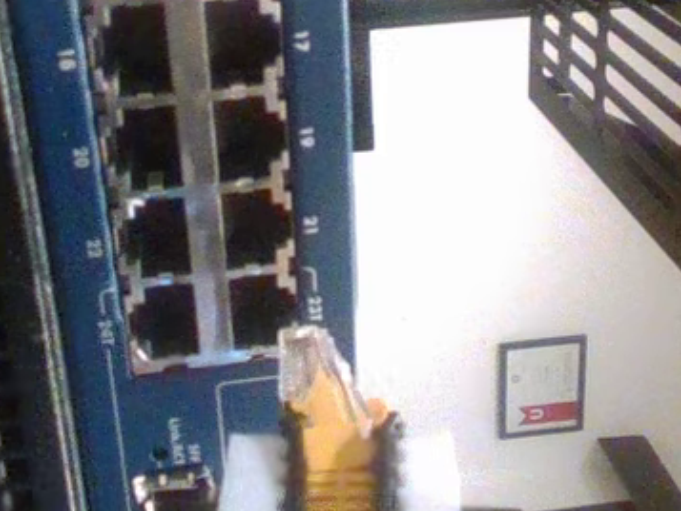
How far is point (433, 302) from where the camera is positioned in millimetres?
2756

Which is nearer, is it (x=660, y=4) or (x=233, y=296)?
(x=233, y=296)

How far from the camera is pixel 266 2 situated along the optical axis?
0.512 feet

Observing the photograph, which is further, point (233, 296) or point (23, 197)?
point (233, 296)

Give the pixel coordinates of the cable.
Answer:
(332, 490)

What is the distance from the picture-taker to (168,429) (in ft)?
0.600

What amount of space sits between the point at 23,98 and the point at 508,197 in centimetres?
256.9

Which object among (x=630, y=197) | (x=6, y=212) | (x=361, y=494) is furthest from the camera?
(x=630, y=197)

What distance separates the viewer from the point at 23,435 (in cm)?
16.7

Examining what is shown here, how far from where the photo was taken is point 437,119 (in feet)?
8.618

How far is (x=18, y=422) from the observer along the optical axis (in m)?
0.166

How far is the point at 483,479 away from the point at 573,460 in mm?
227

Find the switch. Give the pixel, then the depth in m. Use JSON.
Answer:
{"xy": [31, 102], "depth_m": 0.155}

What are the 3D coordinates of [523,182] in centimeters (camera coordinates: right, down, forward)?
(42.3, -17.0, 267.5)

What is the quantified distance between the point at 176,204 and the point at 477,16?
71.8cm

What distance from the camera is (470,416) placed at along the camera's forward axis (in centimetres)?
285.0

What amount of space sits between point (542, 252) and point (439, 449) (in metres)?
2.643

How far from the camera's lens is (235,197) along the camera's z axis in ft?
0.556

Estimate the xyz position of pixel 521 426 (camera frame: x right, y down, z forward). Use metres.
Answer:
(0.444, 0.418, 2.866)
